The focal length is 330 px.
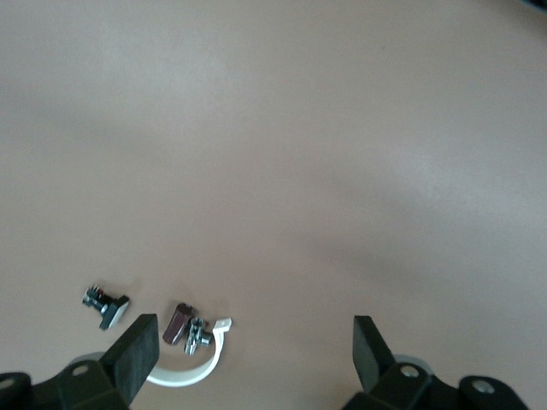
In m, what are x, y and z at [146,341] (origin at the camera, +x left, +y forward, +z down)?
(0.055, 0.139, 0.056)

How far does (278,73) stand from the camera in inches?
17.55

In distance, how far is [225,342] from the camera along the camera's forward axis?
54.7 cm

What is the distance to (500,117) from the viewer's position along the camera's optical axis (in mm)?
457

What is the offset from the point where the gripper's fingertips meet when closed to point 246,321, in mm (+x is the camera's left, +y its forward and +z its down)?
(38, 373, 121)

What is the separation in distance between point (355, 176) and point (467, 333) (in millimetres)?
327

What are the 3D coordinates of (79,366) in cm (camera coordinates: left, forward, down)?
(6.4, 10.7, 5.2)

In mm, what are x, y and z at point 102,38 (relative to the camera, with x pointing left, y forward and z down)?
(232, 437, -227)

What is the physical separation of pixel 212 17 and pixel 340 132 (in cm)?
22.8

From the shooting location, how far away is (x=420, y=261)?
0.51m

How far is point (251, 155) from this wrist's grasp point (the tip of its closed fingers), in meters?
0.34

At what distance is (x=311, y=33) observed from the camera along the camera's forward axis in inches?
17.07

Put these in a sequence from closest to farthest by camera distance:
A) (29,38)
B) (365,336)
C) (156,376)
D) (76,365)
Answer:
(76,365) → (365,336) → (29,38) → (156,376)

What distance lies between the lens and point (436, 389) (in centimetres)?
10.1

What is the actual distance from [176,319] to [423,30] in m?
0.54

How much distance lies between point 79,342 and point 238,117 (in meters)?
0.46

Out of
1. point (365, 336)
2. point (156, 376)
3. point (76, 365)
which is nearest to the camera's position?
point (76, 365)

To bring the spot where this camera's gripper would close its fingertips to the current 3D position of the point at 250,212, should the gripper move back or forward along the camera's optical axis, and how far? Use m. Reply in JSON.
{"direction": "forward", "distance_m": 0.329}

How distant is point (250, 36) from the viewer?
0.43m

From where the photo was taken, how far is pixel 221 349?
0.55m

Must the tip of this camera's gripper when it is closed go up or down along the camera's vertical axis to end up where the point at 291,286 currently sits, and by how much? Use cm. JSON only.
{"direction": "down", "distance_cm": 6.0}

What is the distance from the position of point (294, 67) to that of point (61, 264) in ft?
1.52

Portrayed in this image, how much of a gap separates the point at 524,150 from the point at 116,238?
0.61 metres

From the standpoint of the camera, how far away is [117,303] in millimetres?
510

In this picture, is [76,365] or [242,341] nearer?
[76,365]

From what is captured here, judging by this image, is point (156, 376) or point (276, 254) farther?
point (156, 376)

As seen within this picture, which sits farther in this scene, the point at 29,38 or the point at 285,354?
the point at 285,354
